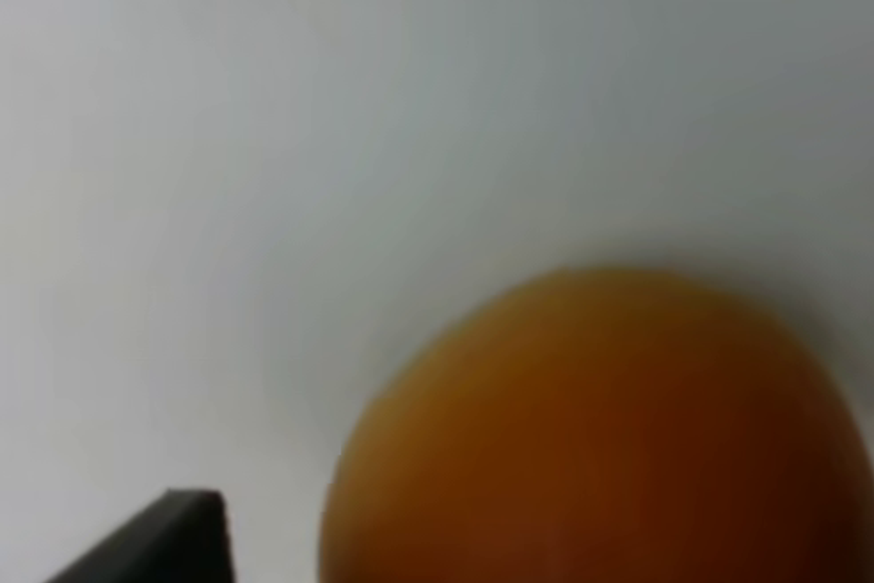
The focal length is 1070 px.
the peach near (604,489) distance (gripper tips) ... 0.02 m.
